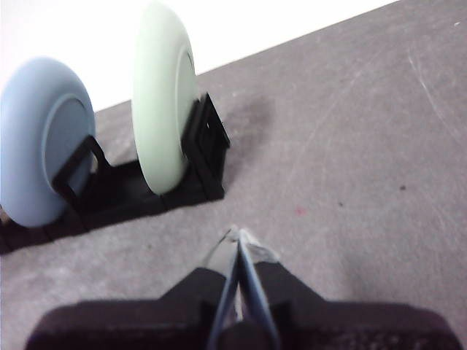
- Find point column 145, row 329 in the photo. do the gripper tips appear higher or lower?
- The gripper tips are higher in the photo.
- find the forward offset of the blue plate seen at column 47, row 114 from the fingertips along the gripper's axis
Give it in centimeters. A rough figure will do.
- Approximately 22 cm.
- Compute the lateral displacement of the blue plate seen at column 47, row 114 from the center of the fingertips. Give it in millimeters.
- 197 mm to the left to line up with the blue plate seen at column 47, row 114.
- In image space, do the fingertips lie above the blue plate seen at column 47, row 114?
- No.
